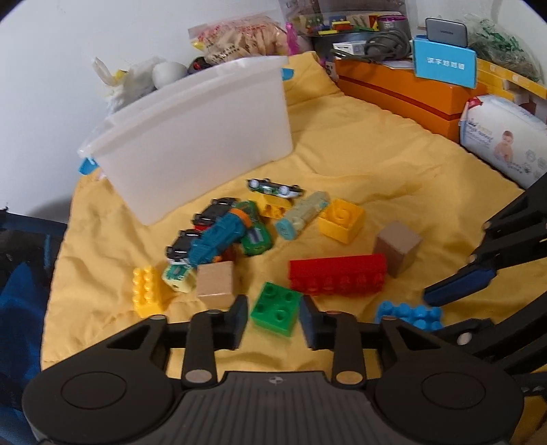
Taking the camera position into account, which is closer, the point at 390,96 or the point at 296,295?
the point at 296,295

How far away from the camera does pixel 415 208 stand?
0.733ft

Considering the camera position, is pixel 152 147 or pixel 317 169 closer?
pixel 152 147

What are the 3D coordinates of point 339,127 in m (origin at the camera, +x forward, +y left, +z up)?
(0.357, -0.103, 0.178)

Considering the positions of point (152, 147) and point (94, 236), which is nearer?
point (152, 147)

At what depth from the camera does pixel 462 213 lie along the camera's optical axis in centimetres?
20.4

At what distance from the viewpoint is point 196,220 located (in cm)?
25.5

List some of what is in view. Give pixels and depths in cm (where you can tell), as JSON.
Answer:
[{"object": "orange box", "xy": [403, 93], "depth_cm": 32.9}, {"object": "green brick", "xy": [275, 313], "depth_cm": 17.6}, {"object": "yellow cloth", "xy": [359, 144], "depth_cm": 31.6}, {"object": "blue brick", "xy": [406, 313]}, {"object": "white plastic bin", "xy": [191, 144], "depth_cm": 26.6}, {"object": "wipes pack", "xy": [503, 137]}]

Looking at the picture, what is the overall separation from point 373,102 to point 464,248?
36.2 centimetres

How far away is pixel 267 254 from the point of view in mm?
228

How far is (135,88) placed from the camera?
484 millimetres

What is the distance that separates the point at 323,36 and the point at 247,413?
0.673 m

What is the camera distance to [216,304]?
0.646ft

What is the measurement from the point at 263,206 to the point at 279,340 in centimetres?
13.0

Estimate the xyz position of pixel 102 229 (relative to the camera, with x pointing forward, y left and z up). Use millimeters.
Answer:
(306, 245, 19)

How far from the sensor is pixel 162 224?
296mm

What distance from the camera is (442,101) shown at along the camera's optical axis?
0.263 m

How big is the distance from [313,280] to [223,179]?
0.635ft
